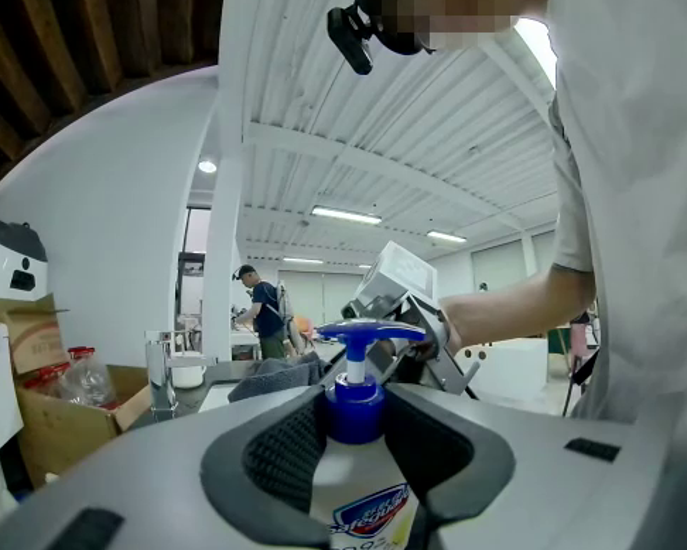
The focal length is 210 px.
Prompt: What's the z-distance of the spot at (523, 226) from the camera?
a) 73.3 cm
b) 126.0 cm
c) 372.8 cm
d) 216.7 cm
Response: c

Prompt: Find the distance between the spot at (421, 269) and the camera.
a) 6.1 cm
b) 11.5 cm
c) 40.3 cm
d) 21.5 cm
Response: d

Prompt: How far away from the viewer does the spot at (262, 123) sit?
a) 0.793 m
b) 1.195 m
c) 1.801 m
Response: c

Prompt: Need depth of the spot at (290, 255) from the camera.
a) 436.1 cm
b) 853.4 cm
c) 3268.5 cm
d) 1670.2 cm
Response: a

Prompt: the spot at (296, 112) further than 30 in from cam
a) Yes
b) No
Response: a

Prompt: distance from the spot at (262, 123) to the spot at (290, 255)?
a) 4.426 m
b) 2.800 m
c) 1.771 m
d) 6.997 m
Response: b

